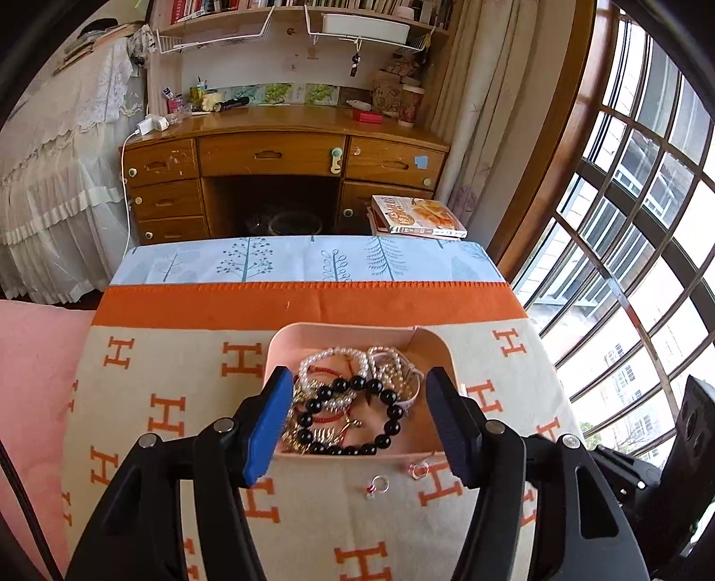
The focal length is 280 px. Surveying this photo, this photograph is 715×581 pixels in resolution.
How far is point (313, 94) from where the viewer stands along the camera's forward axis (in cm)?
100.4

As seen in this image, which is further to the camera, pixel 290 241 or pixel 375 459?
pixel 290 241

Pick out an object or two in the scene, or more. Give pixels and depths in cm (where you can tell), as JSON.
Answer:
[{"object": "pink tray", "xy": [425, 340], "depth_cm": 28.5}, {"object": "cream blanket", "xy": [179, 358], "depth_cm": 26.0}, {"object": "pearl strand", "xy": [333, 358]}, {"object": "black bead bracelet", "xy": [353, 416]}, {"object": "red cord", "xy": [326, 420]}]

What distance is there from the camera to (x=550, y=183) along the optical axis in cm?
58.5

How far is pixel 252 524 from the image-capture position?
6.62 inches

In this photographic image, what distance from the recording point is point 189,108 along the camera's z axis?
0.80 metres

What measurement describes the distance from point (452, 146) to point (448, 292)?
2.150 feet

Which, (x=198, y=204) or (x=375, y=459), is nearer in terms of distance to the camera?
(x=375, y=459)

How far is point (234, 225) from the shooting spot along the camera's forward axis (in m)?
1.14

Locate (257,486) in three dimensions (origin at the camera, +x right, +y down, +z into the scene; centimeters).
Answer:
(-8.7, 16.3, 19.4)

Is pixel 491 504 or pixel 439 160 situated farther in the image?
pixel 439 160

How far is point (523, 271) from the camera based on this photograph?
0.82 metres

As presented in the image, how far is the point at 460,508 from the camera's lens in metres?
0.20

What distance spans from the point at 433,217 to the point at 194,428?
0.74 metres

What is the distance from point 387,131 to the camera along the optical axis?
766 millimetres

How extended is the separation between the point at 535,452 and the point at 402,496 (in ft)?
0.63

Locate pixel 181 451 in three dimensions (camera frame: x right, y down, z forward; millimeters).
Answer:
(-54, 46, 64)

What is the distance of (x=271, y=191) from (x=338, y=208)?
1.349 feet
